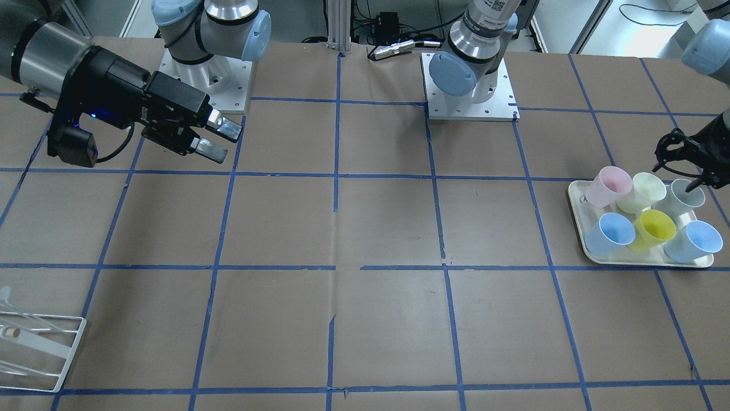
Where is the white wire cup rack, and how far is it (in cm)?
(36, 351), 73.5 cm
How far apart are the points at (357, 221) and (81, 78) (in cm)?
59.0
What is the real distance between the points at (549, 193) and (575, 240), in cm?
12.9
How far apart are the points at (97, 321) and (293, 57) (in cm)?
82.6
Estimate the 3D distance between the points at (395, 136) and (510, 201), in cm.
33.1
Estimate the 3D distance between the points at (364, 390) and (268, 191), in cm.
48.6
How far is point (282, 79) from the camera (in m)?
1.122
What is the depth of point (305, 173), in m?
0.968
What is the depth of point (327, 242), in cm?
87.6
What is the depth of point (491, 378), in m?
0.755
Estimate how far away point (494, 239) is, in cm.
90.4
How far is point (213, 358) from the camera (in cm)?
75.0
